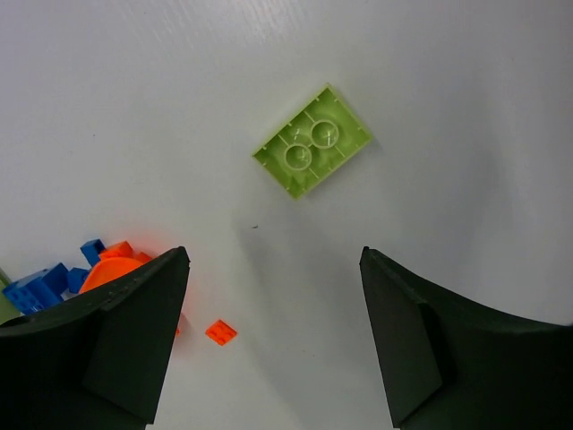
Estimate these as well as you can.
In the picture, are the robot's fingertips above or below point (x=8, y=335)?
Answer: Above
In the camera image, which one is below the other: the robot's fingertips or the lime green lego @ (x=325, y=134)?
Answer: The robot's fingertips
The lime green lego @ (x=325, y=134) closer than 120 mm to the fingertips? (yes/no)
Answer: Yes
